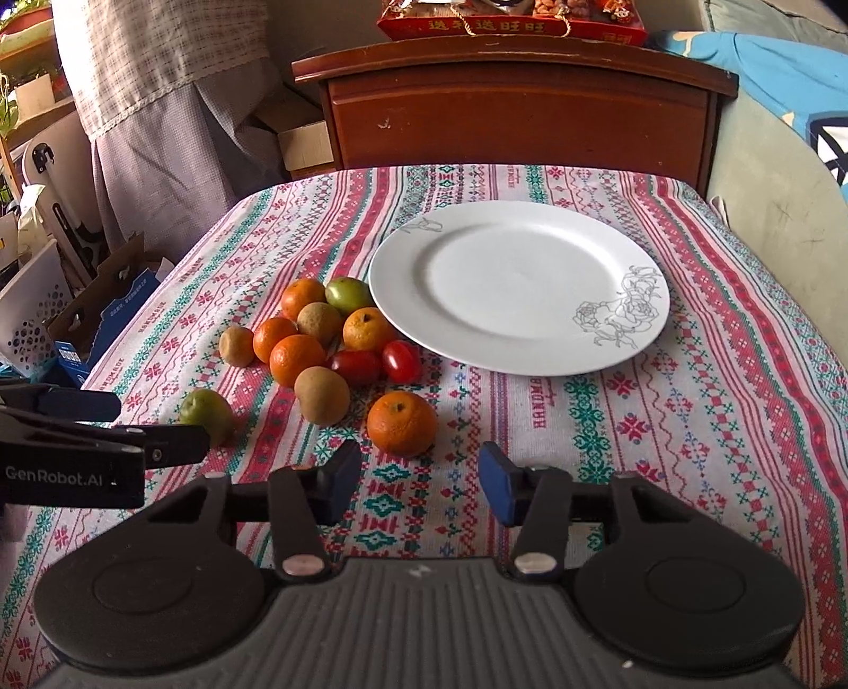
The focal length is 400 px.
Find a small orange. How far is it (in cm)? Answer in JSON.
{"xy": [402, 424], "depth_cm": 16.7}
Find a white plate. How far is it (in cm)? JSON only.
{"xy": [519, 288], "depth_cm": 25.3}
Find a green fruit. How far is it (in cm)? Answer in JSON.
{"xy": [204, 407], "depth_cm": 18.1}
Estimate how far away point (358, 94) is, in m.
0.367
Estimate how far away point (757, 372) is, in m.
0.179
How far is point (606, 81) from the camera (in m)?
0.299
